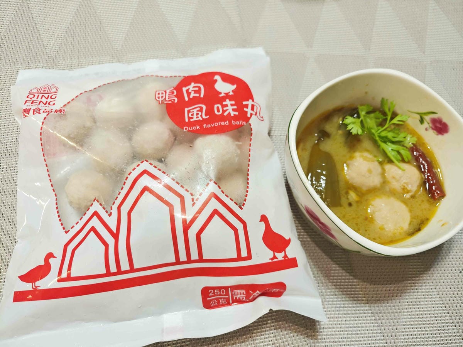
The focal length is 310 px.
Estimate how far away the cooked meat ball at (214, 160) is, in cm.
22.2
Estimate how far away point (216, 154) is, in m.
0.206
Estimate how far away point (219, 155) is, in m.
0.206
